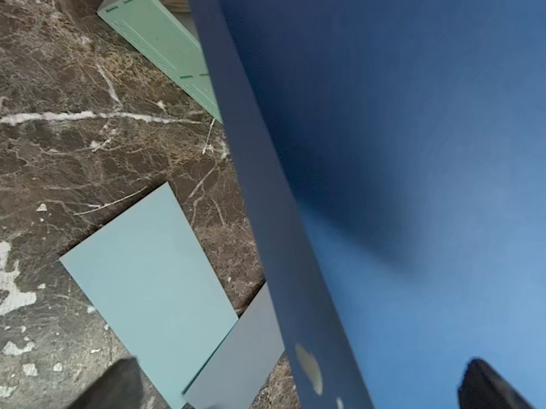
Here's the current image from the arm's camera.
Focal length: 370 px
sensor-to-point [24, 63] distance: 29.5 cm.
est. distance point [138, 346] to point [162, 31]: 28.5 cm.
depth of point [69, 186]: 33.3 cm.
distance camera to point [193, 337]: 44.2 cm.
